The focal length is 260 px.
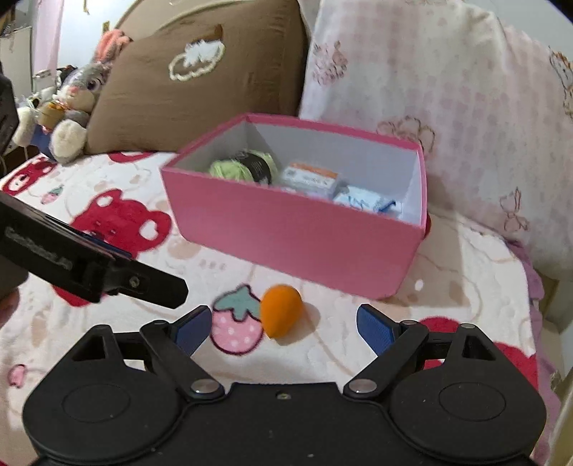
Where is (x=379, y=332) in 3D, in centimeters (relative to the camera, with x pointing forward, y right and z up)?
(10.3, 4.1, -3.4)

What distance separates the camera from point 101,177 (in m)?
0.480

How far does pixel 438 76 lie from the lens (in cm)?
27.0

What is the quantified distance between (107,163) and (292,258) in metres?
0.548

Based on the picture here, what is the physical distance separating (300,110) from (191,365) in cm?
44.7

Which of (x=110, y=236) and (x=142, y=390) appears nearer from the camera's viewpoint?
(x=142, y=390)

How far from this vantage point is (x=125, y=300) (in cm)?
26.5

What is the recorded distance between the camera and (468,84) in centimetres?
25.2

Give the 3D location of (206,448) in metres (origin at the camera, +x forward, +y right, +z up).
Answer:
(0.039, -0.014, -0.037)

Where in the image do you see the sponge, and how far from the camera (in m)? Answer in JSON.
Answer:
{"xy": [281, 310], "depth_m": 0.232}

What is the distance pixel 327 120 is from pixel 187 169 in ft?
0.752

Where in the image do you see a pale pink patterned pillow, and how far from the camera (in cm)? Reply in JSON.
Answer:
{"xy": [447, 89], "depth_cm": 27.4}

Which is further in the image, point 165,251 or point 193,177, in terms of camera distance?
point 165,251

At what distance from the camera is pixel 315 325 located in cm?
25.0

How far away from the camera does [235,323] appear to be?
253 millimetres

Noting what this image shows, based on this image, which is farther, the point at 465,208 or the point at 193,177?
the point at 465,208

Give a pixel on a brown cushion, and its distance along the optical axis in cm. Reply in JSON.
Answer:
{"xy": [201, 79], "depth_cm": 41.0}

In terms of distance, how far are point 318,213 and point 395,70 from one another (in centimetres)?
27.5

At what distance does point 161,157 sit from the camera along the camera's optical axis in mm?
515

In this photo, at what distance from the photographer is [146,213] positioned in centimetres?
38.0
